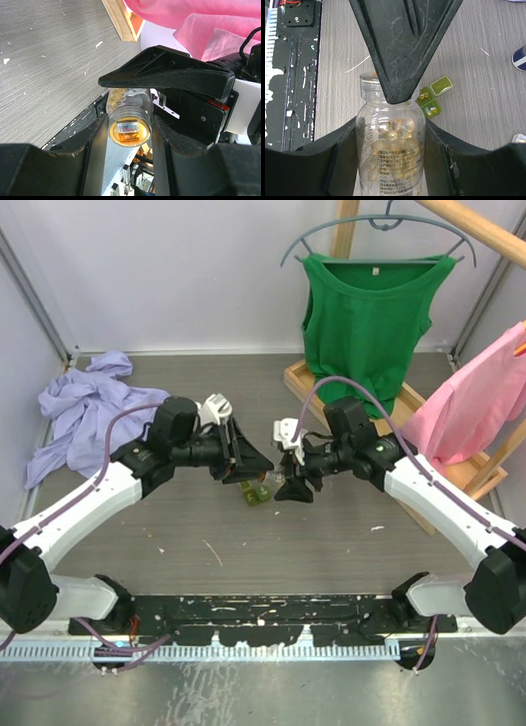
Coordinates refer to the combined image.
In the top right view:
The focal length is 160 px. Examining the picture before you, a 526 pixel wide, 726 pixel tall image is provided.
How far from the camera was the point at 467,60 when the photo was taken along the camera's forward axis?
0.348m

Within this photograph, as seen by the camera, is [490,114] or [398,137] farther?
[490,114]

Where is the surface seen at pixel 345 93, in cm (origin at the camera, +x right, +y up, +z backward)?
(-10.2, 1.4, -34.4)

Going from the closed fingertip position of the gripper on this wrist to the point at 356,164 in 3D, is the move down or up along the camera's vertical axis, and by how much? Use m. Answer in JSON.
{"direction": "down", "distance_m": 0.031}

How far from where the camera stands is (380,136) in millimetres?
97

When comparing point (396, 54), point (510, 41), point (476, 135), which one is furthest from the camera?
point (510, 41)

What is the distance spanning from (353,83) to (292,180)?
0.307 m

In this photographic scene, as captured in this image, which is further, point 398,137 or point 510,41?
point 510,41

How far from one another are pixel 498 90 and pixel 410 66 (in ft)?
1.082

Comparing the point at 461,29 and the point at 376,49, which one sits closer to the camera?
the point at 376,49

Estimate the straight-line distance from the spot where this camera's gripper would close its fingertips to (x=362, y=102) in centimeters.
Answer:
20.0

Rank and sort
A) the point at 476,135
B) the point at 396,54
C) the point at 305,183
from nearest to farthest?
1. the point at 305,183
2. the point at 396,54
3. the point at 476,135

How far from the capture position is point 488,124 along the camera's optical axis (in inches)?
12.61

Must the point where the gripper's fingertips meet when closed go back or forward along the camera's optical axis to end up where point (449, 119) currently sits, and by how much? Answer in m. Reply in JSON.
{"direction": "forward", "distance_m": 0.176}

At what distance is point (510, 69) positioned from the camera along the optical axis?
1.115ft

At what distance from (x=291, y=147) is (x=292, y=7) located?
0.328 meters

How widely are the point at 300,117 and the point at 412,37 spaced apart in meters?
0.340

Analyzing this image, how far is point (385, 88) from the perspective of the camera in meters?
0.083

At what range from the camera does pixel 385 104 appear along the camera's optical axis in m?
0.101

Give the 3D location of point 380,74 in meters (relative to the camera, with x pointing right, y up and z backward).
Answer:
(-0.006, 0.013, -0.080)

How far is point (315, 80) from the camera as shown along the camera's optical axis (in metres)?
0.352

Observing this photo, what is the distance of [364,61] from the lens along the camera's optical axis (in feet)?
1.167

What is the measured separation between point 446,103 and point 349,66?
224 mm

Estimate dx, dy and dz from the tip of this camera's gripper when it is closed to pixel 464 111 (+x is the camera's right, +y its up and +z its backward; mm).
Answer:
(149, -6, -178)

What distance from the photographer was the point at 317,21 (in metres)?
0.378

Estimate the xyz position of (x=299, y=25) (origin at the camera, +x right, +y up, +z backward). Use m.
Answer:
(-0.220, 0.174, -0.372)

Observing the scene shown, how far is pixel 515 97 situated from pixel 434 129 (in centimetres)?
31.8
